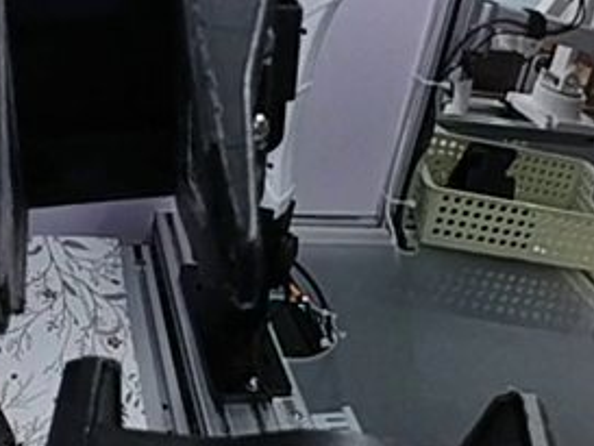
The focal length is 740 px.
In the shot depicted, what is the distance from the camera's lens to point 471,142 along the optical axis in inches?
39.85

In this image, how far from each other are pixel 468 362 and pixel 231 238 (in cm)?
64.7

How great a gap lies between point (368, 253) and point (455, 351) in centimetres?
18.3

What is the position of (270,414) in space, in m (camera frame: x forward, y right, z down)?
(0.606, -0.022, 0.160)

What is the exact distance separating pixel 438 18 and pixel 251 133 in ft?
2.435

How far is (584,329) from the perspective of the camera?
81.1 cm

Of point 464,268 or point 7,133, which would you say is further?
point 464,268

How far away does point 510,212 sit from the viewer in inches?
34.96

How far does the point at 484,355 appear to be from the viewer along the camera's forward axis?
0.732 m

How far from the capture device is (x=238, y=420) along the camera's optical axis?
0.594m

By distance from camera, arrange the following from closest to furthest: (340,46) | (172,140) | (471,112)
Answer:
1. (172,140)
2. (340,46)
3. (471,112)

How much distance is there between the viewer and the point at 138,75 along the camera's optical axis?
0.168 metres

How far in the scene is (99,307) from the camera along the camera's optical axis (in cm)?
68.7

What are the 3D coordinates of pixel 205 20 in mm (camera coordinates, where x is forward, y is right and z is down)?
(135, -17, -38)

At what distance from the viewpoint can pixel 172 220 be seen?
85.4 cm

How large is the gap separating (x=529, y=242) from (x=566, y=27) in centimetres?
27.3

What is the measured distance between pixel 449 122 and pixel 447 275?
49.9 cm

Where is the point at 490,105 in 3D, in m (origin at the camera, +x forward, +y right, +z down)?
(1.428, 0.385, -0.232)

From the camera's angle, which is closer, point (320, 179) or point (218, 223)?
point (218, 223)

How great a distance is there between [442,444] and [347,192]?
0.389 metres

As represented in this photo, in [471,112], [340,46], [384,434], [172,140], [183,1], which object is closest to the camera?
[183,1]

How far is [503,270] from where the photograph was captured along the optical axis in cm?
89.5

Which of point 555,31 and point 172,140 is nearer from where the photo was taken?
point 172,140
